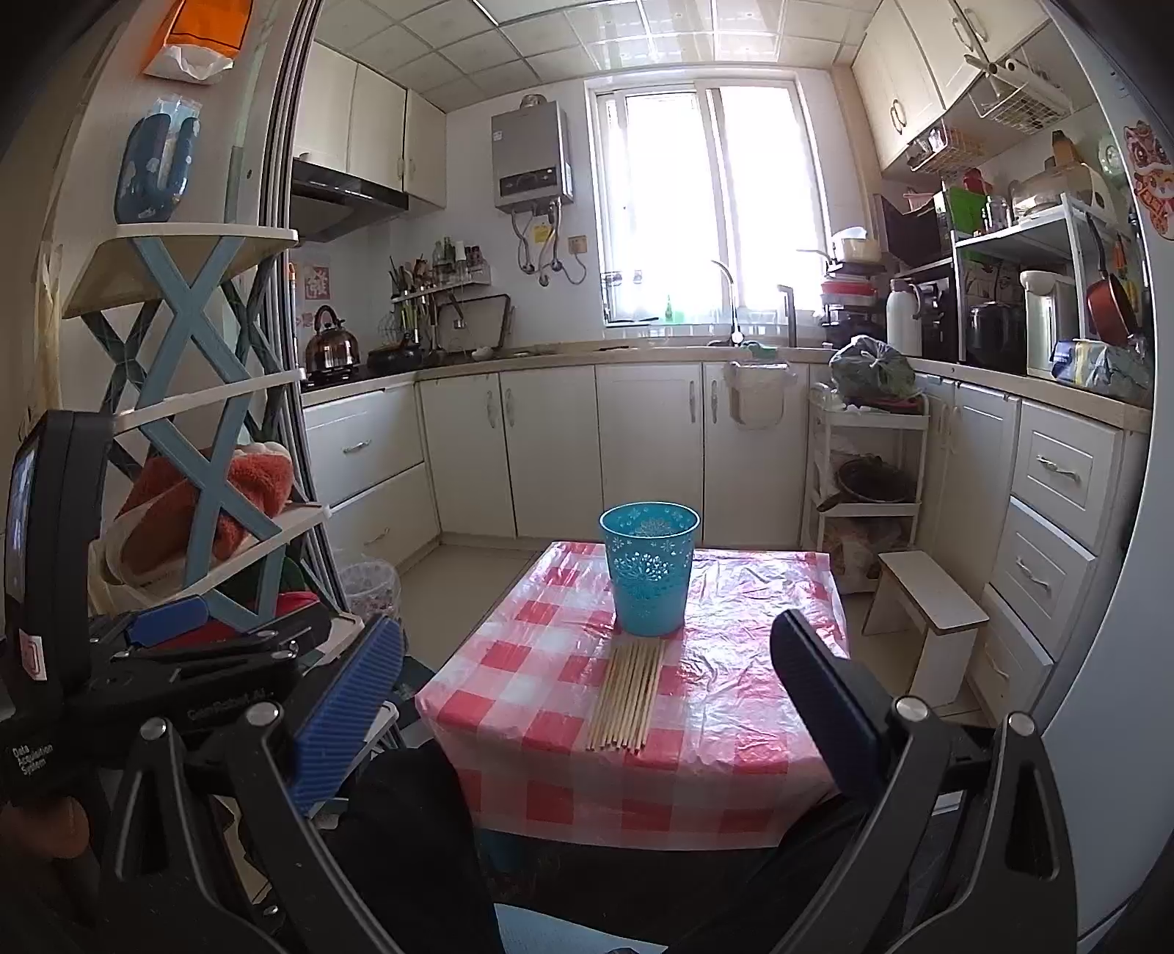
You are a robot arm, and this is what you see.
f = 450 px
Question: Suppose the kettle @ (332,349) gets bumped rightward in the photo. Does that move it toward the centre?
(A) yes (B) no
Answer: A

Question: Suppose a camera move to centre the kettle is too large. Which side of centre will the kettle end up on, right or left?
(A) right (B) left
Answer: A

